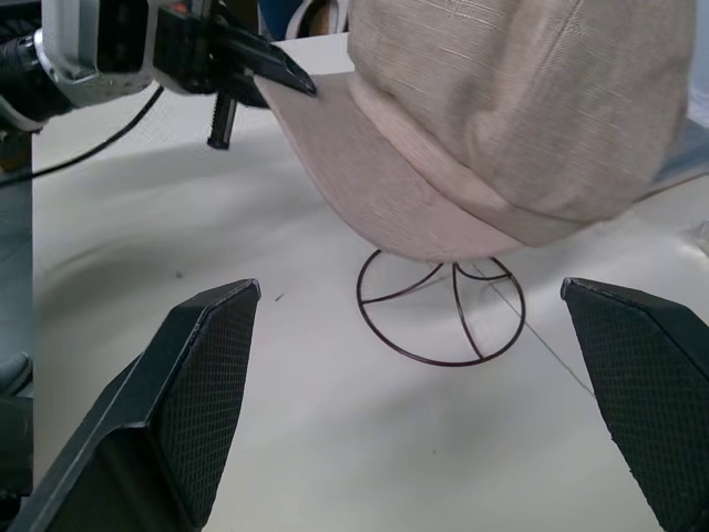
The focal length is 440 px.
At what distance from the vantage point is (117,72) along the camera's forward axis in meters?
0.258

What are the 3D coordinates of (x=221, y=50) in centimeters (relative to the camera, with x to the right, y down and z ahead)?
(-8.1, -13.6, 27.4)

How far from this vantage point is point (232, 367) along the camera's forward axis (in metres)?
0.084

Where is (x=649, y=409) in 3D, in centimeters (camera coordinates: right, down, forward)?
(5.1, 2.4, 7.3)

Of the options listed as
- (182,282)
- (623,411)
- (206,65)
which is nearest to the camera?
(623,411)

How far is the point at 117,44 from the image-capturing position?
244 mm

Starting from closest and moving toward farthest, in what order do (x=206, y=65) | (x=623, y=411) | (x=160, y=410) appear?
1. (x=160, y=410)
2. (x=623, y=411)
3. (x=206, y=65)

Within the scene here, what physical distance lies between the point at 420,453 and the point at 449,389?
59 millimetres

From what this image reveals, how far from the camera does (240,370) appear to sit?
91mm

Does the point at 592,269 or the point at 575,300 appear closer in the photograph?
the point at 575,300

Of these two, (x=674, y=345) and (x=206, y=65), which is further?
(x=206, y=65)

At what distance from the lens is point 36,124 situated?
0.312 meters

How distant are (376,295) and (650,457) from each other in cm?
33.8

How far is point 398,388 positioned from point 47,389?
10.72 inches

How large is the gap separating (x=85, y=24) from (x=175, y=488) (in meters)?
0.261

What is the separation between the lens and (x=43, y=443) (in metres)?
0.306

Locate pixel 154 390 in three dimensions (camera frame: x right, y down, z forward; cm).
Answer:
(-2.7, 1.7, 6.1)

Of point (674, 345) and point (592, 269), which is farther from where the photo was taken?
point (592, 269)

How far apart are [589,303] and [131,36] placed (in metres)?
0.270

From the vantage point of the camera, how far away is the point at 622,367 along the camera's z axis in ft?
0.268

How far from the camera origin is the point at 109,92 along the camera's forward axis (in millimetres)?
300

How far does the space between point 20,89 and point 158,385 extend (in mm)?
323

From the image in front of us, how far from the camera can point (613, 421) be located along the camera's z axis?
8.5 cm
